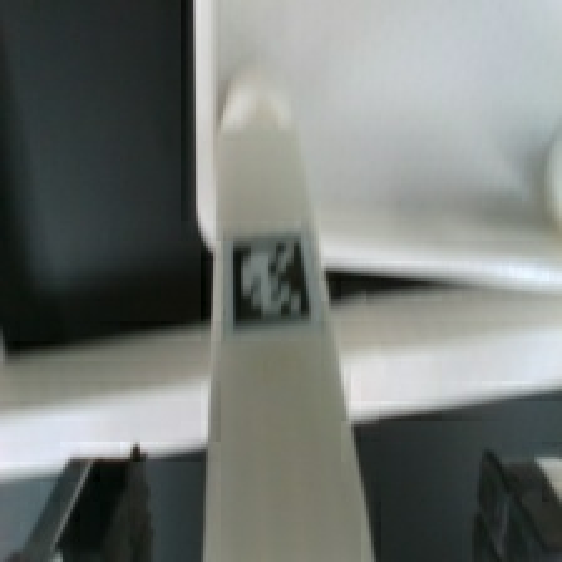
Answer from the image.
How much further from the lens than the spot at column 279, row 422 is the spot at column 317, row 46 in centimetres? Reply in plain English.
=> With the spot at column 279, row 422 set to zero depth, the spot at column 317, row 46 sits at 9.4 centimeters.
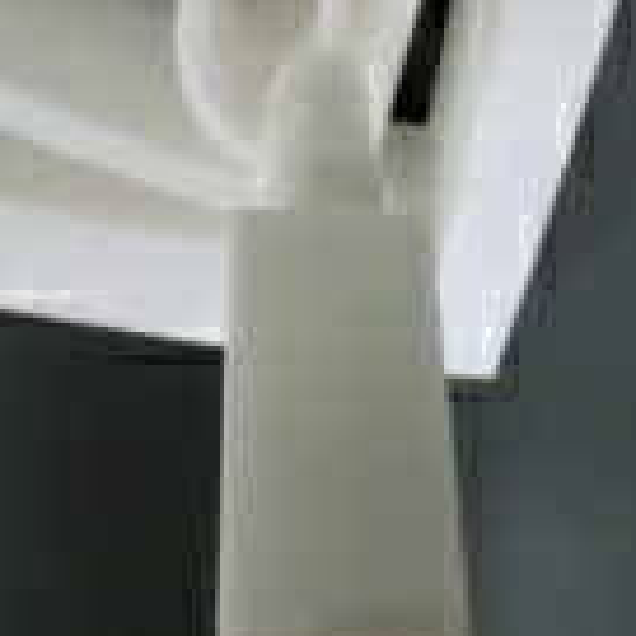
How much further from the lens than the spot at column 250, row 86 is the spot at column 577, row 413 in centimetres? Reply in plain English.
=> With the spot at column 250, row 86 set to zero depth, the spot at column 577, row 413 sits at 11.4 centimeters.
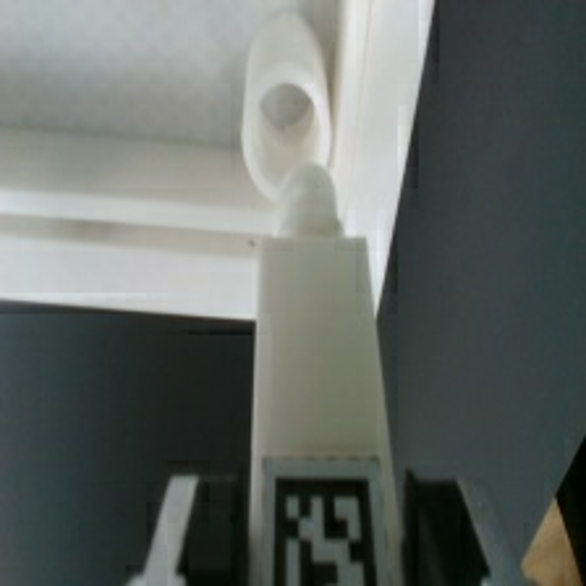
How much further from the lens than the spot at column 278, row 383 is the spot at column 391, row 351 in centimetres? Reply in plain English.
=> With the spot at column 278, row 383 set to zero depth, the spot at column 391, row 351 sits at 16.1 centimeters.
